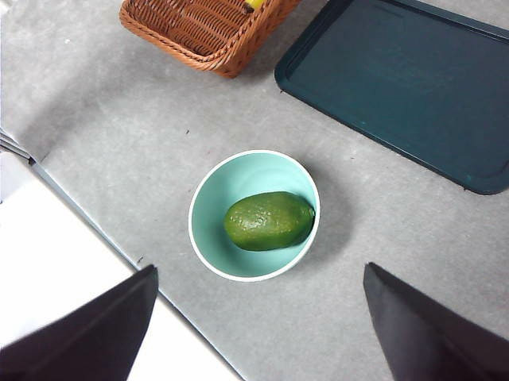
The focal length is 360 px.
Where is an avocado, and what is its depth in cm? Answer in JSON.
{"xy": [268, 219], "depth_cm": 31.1}
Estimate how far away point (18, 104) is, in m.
0.54
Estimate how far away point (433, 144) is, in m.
0.34
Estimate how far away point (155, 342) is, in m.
0.35
